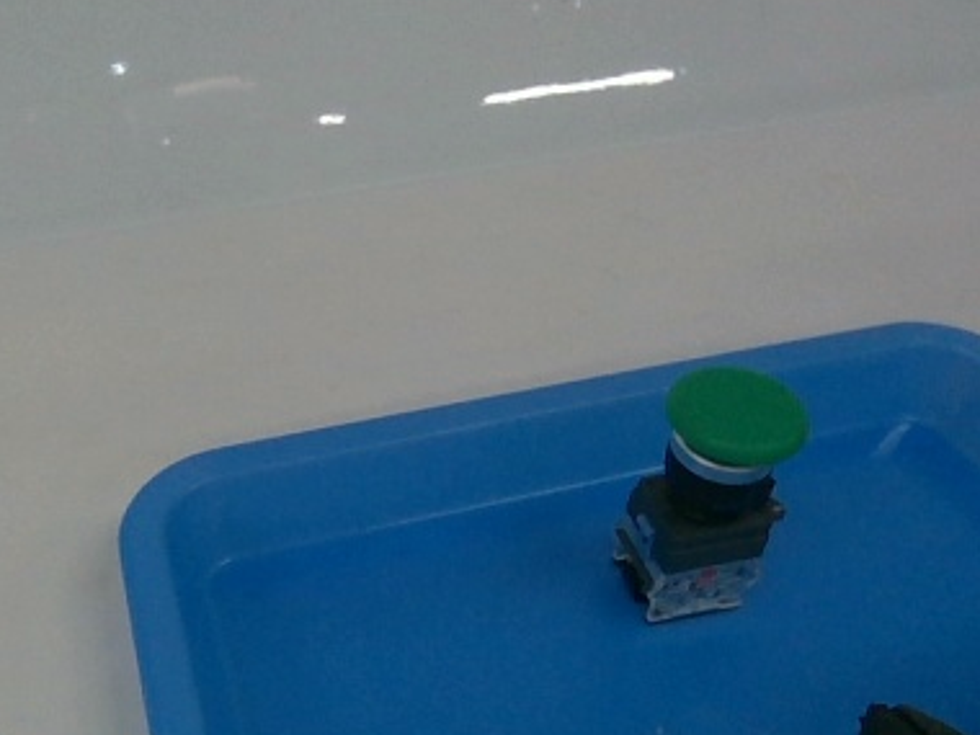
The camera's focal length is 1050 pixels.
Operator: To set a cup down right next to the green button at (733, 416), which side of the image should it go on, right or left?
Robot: right
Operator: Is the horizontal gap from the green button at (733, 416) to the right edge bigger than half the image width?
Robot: no
